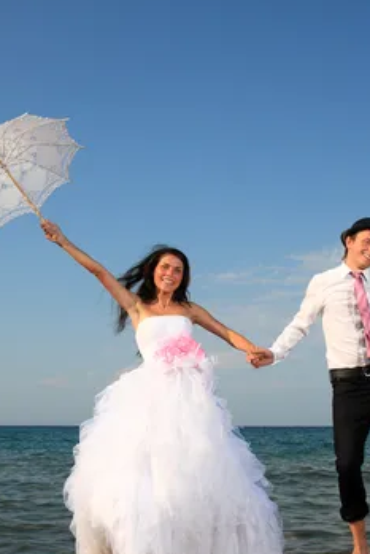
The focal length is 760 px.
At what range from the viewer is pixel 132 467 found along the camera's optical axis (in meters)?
5.49

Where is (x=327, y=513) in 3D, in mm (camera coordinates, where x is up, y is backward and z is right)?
(-3698, -11752, 2232)

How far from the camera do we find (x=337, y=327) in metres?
6.04

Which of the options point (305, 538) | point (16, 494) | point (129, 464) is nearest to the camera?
point (129, 464)

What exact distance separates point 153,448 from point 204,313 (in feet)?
5.03

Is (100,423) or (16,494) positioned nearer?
(100,423)

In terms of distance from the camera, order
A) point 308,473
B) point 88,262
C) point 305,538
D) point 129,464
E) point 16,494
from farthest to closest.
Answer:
point 308,473, point 16,494, point 305,538, point 88,262, point 129,464

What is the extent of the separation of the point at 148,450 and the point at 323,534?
213 inches

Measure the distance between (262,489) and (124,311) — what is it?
6.14 ft

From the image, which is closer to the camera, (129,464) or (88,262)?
(129,464)

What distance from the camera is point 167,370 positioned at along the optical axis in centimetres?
600

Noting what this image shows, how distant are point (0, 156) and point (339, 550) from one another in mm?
6004

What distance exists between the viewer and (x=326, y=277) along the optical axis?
6228 millimetres

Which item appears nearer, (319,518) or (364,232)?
(364,232)

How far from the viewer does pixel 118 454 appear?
559 centimetres

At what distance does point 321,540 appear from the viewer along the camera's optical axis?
9640mm

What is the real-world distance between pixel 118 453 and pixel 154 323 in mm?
1162

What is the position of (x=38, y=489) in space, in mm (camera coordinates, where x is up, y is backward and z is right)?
(-4229, -15121, -2899)

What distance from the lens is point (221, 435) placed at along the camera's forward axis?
5713 millimetres

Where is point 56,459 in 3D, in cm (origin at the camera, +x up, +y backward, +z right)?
(-665, -2773, -468)

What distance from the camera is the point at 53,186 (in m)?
7.16

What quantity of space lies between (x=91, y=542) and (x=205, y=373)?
1.54m

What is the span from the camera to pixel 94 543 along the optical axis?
18.5 feet
